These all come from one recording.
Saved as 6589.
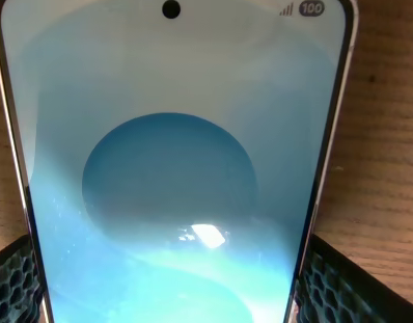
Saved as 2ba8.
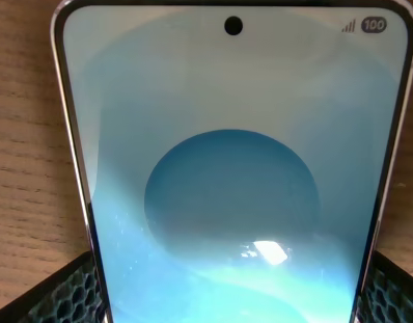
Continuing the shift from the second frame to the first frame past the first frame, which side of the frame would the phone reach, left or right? left
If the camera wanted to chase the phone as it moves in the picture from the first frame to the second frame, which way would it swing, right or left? right
